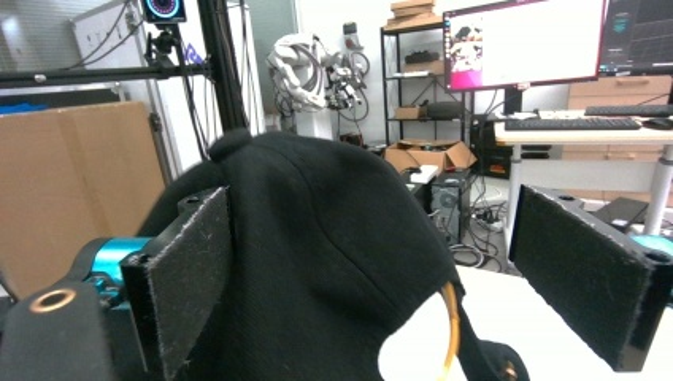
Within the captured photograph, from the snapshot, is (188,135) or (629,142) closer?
(629,142)

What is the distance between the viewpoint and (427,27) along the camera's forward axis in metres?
2.743

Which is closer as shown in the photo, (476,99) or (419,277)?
(419,277)

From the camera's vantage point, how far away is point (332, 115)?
3.387 metres

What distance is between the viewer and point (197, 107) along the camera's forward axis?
1.472 meters

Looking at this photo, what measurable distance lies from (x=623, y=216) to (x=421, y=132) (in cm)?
172.3

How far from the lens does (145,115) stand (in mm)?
1644

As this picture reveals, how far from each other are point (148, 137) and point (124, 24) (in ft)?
1.810

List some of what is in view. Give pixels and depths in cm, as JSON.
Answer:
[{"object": "hat", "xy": [318, 238], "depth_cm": 13.3}]

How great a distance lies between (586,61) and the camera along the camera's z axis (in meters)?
1.352

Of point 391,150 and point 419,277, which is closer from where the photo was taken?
point 419,277

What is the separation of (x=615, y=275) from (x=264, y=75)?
10.551ft

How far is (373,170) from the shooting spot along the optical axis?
146 millimetres

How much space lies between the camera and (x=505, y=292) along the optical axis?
1.395ft

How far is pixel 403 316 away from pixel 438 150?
253.9cm

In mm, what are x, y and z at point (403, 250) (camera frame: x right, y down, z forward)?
(28, 24, 142)

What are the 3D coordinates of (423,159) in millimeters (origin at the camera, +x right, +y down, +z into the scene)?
(613, -224, 2430)

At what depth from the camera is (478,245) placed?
5.962ft
